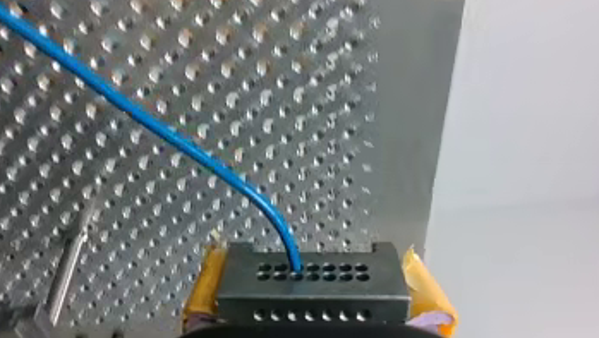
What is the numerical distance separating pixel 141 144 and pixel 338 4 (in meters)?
0.144

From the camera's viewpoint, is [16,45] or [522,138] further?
[522,138]

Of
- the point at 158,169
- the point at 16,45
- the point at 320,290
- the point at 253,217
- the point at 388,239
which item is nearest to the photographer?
the point at 320,290

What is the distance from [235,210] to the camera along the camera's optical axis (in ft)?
1.178

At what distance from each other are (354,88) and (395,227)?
0.407 feet

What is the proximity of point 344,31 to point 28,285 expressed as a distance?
29.3 centimetres

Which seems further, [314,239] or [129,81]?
[314,239]

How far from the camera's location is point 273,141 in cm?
32.8

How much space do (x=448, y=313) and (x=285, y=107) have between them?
0.219 meters

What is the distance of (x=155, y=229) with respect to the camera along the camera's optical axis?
0.362 meters

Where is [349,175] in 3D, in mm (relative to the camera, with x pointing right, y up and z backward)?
(34, -5, -351)

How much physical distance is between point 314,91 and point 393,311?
0.214 metres

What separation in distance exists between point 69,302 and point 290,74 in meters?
0.253

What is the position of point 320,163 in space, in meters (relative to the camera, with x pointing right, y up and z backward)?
(0.014, 0.003, -0.342)

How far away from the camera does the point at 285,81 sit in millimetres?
306

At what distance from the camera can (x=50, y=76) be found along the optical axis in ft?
0.949

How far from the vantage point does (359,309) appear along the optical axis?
0.109 metres

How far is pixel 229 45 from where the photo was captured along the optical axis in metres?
0.288

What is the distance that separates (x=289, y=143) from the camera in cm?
33.0

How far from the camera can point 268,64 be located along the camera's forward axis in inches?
11.72

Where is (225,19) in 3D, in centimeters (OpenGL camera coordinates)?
(-3.9, 7.9, -27.9)

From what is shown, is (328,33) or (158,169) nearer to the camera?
(328,33)

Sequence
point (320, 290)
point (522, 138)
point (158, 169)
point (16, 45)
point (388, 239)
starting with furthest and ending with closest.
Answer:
point (522, 138) → point (388, 239) → point (158, 169) → point (16, 45) → point (320, 290)
